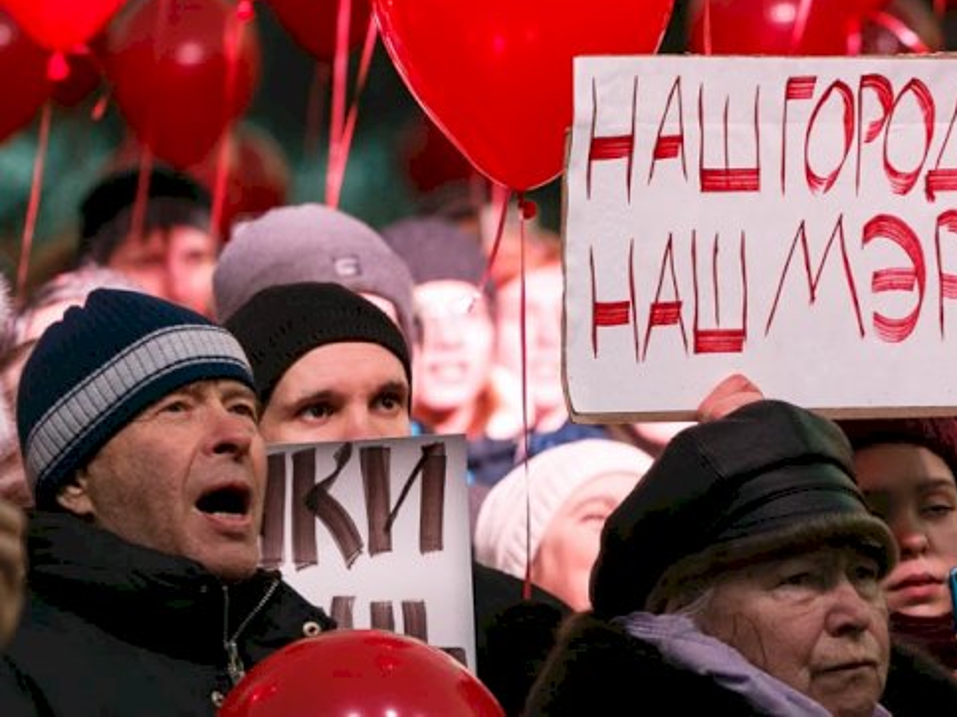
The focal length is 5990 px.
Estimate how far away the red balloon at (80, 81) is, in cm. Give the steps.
Edges: (92, 47), (64, 108)
True size ≈ 17.6 cm
Size in the image = √((92 − 64)² + (108 − 47)²) = 67 px
Depth = focal length × true size ÷ size in the image = 5990 × 17.6 ÷ 67 = 1573.5 cm
